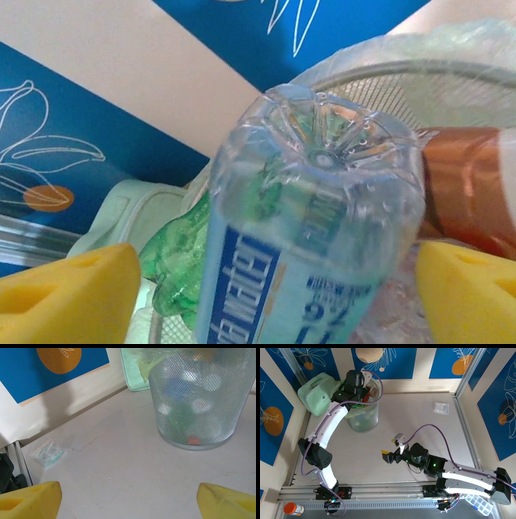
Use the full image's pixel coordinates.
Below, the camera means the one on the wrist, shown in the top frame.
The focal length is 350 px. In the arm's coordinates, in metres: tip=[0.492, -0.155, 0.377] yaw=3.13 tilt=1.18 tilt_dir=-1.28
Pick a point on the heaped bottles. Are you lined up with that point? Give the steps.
Heaped bottles: at (468, 187)
Where the gripper would land if lowered straight down: (381, 303)
Offset right in the image ~ 0.047 m
Offset up in the image ~ 0.034 m
Image right, in the arm's axes = (cos(yaw), sin(yaw)) = (cos(3.13), sin(3.13)) = (-1.000, 0.012)
Image up, in the arm's axes = (-sin(yaw), cos(yaw)) = (-0.012, -1.000)
Move = offset right * image right + offset up * image up = 0.047 * (-1.000, 0.012) + 0.034 * (-0.012, -1.000) = (-0.047, -0.033) m
Goal = tip + move = (0.492, -0.155) + (-0.047, -0.033) = (0.445, -0.188) m
Length of the move = sqrt((-0.047)**2 + (-0.033)**2) = 0.057 m
Lined up (within 0.02 m)? 0.057 >= 0.02, so no
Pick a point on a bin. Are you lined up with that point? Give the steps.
Bin: at (446, 79)
Where the gripper would land if lowered straight down: (381, 303)
Offset right in the image ~ 0.054 m
Offset up in the image ~ 0.094 m
Image right, in the arm's axes = (cos(yaw), sin(yaw)) = (cos(3.13), sin(3.13)) = (-1.000, 0.012)
Image up, in the arm's axes = (-sin(yaw), cos(yaw)) = (-0.012, -1.000)
Move = offset right * image right + offset up * image up = 0.054 * (-1.000, 0.012) + 0.094 * (-0.012, -1.000) = (-0.055, -0.093) m
Goal = tip + move = (0.492, -0.155) + (-0.055, -0.093) = (0.437, -0.248) m
Length of the move = sqrt((-0.055)**2 + (-0.093)**2) = 0.108 m
Lined up (within 0.02 m)? 0.108 >= 0.02, so no
